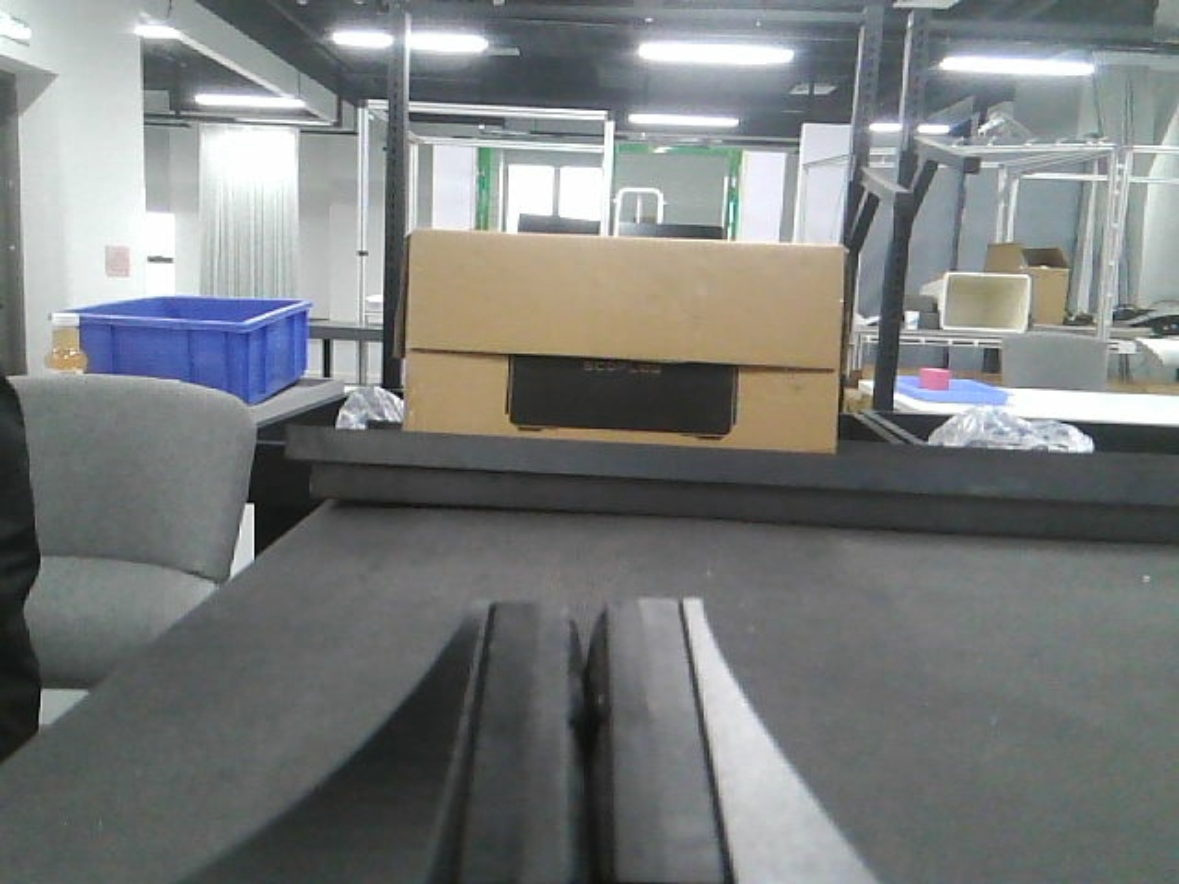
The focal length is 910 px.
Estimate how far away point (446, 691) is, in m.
0.091
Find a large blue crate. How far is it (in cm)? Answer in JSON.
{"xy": [234, 345], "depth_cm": 154.2}
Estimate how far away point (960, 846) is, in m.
0.430
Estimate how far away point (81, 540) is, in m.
1.190
